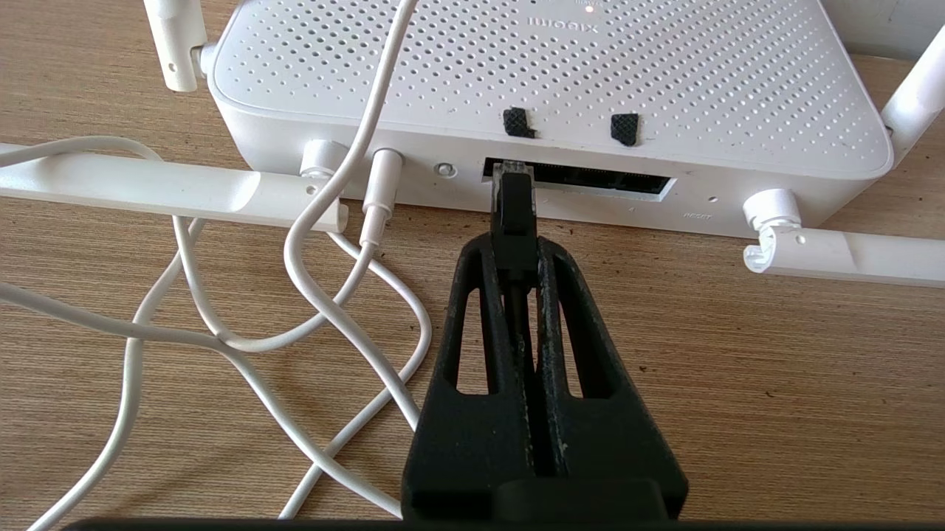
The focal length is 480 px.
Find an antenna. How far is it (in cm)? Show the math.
Position in the image: (181, 52)
Endpoints: (157, 48), (206, 36)
Apparent size = √((206 − 157)² + (48 − 36)²) = 50 px
Real size ≈ 1.4 cm
Distance from the camera = focal length × real size ÷ apparent size = 480 × 1.4 ÷ 50 = 13.4 cm
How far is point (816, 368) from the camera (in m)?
0.14
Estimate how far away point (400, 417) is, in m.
0.13
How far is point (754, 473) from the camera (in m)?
0.12
